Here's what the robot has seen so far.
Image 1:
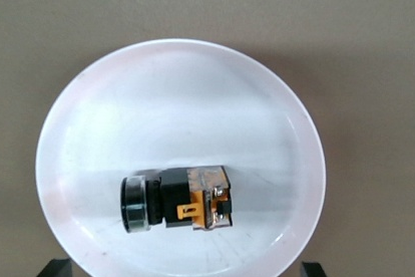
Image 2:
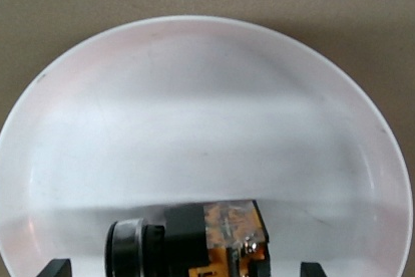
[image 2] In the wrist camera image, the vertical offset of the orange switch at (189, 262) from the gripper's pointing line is 8mm up.
